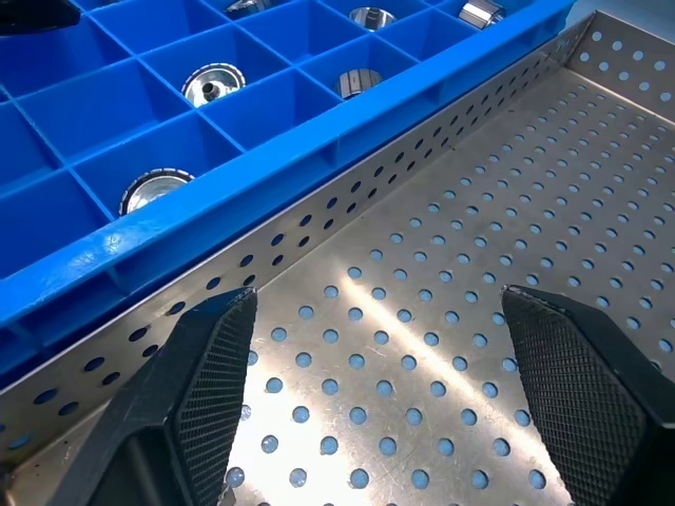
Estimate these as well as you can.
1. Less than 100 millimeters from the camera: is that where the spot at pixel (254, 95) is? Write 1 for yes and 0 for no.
0
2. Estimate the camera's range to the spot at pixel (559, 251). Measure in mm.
229 millimeters from the camera.
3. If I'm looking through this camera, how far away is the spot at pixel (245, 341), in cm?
Roughly 9.4 centimeters.
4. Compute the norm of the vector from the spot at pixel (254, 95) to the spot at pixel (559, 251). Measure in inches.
approx 7.2 inches
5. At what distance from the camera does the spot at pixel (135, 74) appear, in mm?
Around 212 millimeters.
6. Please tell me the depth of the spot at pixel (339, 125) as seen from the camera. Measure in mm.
I'd say 174 millimeters.
